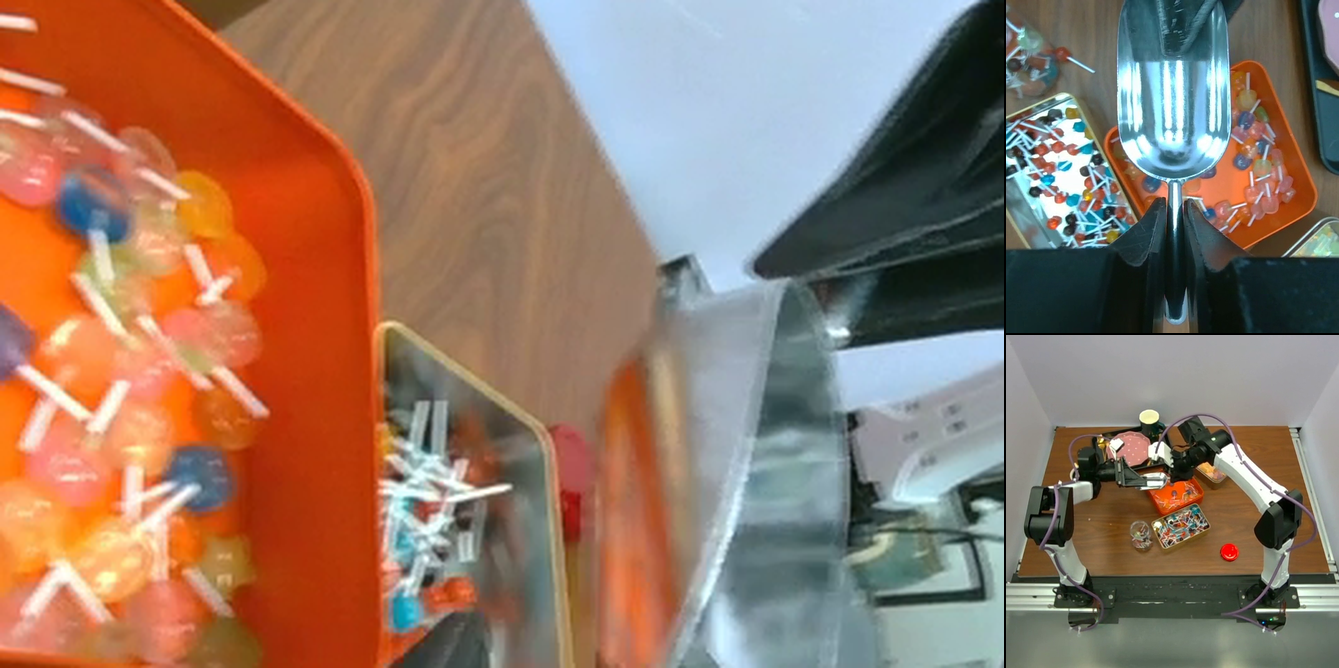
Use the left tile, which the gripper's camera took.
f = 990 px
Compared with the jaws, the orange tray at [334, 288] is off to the left.
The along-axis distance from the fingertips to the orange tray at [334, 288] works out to 17.8cm.
